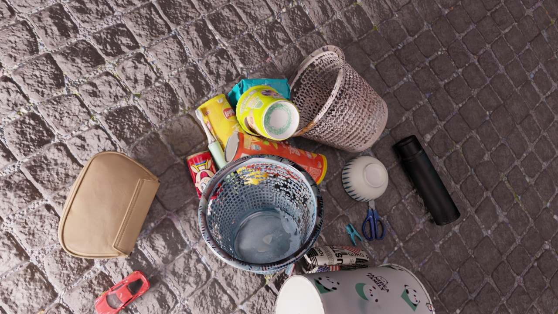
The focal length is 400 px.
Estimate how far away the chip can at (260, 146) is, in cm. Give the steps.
Edges: (225, 144), (326, 169)
Real size across the view ≈ 22.1 cm
Apparent size = sqrt((326 - 225)^2 + (169 - 144)^2) = 104 px
Depth = focal length * real size / apparent size = 400 * 22.1 / 104 = 85.0 cm
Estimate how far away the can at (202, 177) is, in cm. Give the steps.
Edges: (186, 157), (200, 198)
Real size across the view ≈ 9.3 cm
Apparent size = sqrt((200 - 186)^2 + (198 - 157)^2) = 43 px
Depth = focal length * real size / apparent size = 400 * 9.3 / 43 = 86.5 cm
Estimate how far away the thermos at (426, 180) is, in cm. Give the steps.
Edges: (402, 139), (449, 223)
Real size across the view ≈ 25.7 cm
Apparent size = sqrt((449 - 402)^2 + (223 - 139)^2) = 96 px
Depth = focal length * real size / apparent size = 400 * 25.7 / 96 = 107.1 cm
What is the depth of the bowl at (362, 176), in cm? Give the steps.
Edges: (341, 178), (388, 178)
Real size across the view ≈ 11.6 cm
Apparent size = 388 - 341 = 47 px
Depth = focal length * real size / apparent size = 400 * 11.6 / 47 = 98.7 cm
